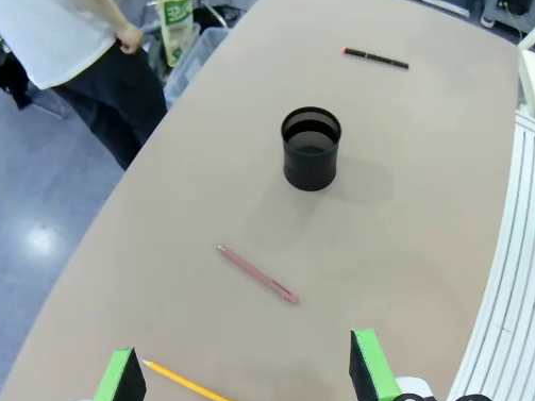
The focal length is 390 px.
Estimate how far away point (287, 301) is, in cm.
52.5
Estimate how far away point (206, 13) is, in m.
1.984
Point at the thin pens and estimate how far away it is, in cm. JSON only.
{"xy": [260, 276], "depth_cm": 54.0}
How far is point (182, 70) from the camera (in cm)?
175.5
